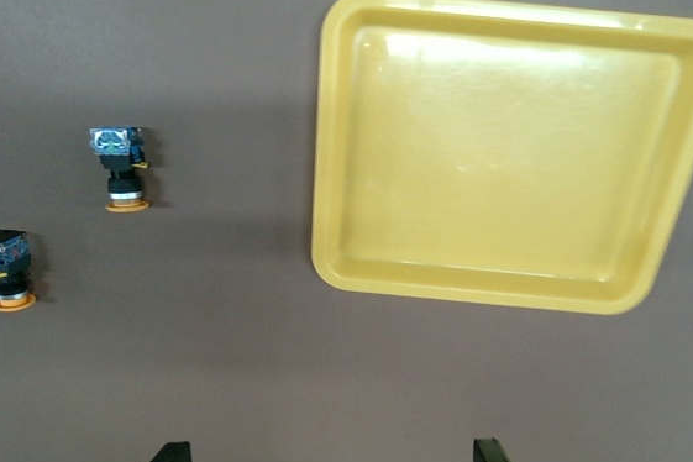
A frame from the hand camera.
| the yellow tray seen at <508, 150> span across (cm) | 33 |
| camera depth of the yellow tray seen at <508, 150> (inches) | 17 |
